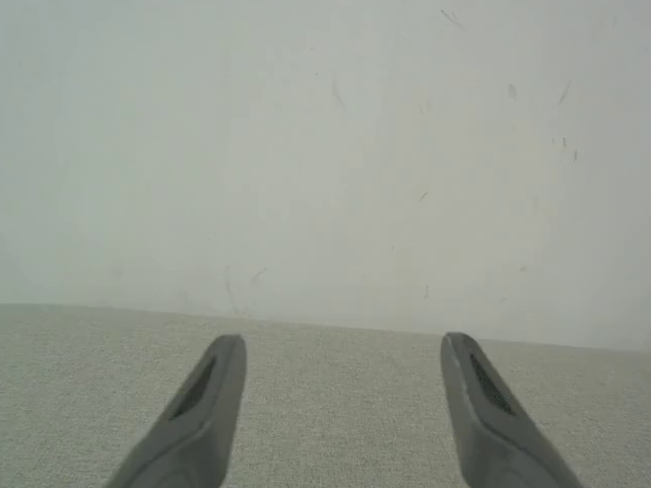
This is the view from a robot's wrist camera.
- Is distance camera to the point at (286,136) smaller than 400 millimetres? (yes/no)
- no
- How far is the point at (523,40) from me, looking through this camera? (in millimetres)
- It's 558 millimetres away.
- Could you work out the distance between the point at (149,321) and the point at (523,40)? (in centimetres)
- Somewhere around 50.4 centimetres.
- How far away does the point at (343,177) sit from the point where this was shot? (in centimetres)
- Looks like 62.2 centimetres.
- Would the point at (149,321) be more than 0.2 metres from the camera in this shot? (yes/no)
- yes
